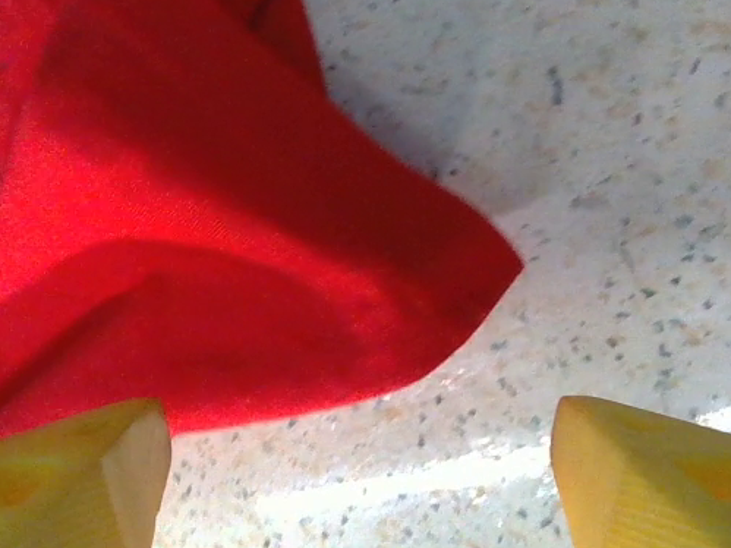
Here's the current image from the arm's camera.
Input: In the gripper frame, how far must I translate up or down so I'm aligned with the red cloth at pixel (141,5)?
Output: up: 5.8 centimeters
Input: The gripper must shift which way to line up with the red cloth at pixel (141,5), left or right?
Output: left
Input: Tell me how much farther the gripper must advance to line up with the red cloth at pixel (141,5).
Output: 6.2 centimeters
